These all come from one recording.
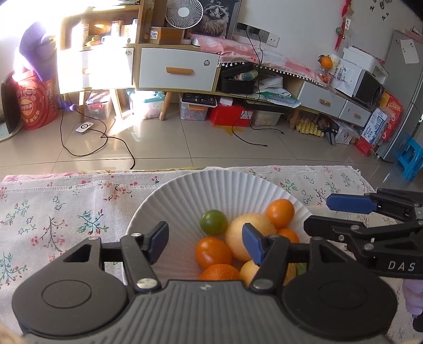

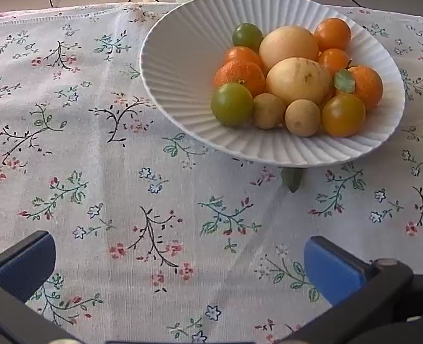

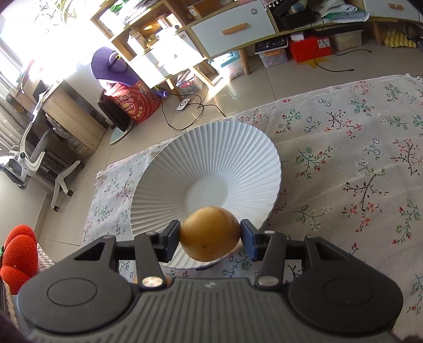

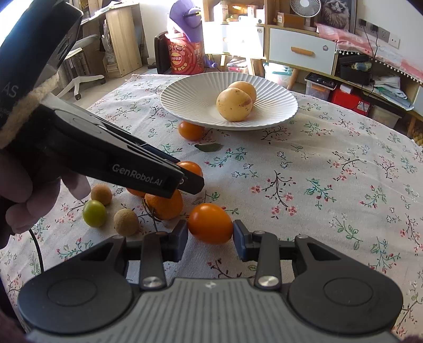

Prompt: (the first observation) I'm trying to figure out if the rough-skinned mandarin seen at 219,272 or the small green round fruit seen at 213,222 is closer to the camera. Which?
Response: the rough-skinned mandarin

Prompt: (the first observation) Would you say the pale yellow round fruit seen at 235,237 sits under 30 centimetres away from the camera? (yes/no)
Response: yes

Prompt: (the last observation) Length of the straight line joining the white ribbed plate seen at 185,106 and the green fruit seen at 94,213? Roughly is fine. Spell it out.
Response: twenty centimetres

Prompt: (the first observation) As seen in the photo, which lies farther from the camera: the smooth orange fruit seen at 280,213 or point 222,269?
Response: the smooth orange fruit seen at 280,213

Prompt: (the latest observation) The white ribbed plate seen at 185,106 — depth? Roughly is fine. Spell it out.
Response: twenty-nine centimetres

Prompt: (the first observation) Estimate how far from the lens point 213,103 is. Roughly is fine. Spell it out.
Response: ninety-eight centimetres

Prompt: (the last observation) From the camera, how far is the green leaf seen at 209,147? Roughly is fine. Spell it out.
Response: twenty-six centimetres

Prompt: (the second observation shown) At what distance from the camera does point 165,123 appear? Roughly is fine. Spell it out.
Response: thirty centimetres

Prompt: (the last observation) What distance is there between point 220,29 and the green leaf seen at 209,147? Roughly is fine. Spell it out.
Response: one hundred five centimetres

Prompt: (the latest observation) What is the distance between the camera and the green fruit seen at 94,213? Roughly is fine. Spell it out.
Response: eighteen centimetres

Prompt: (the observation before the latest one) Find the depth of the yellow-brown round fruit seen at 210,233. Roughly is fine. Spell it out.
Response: twelve centimetres

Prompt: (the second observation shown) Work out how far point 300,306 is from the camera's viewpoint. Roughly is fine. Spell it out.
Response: twenty-two centimetres

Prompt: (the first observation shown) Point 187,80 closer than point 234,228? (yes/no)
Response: no

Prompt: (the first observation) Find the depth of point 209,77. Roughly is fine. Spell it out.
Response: eighty-six centimetres

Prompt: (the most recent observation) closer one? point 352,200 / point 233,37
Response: point 352,200

